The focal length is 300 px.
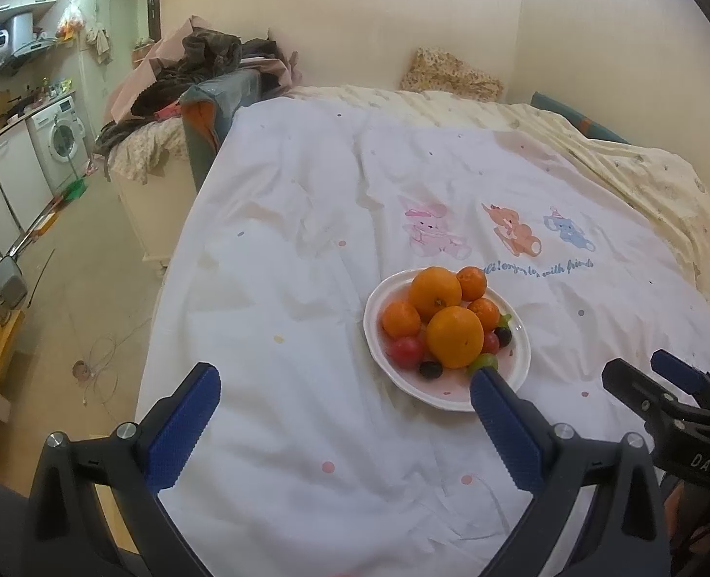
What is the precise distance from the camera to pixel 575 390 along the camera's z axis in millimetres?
270

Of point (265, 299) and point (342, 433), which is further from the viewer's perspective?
point (265, 299)

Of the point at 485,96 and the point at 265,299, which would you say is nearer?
the point at 265,299

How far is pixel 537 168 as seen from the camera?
70.4 cm

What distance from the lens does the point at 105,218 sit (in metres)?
1.248

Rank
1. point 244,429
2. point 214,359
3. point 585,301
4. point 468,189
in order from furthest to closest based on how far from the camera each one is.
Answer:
1. point 468,189
2. point 585,301
3. point 214,359
4. point 244,429

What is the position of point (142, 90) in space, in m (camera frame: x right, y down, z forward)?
(-0.520, -0.490, 0.474)

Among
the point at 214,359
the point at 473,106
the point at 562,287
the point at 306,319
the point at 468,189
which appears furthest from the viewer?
the point at 473,106

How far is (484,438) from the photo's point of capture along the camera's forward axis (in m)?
0.241

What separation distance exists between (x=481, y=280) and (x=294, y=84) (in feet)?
4.263

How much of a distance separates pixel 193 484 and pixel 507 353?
1.127ft

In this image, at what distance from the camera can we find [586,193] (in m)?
0.631

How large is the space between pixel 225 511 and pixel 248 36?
165.7cm

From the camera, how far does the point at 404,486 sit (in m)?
0.209

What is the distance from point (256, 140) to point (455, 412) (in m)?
0.514

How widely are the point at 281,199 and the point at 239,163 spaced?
10.0 centimetres

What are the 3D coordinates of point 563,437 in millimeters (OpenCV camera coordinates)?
(55, 39, 57)

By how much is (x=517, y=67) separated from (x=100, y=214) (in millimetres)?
2738

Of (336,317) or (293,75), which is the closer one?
(336,317)

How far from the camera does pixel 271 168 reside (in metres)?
0.463

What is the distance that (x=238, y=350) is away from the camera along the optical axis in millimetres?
262

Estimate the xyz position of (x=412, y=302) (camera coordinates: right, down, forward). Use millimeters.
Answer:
(65, 15, 332)

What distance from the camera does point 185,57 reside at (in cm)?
52.3
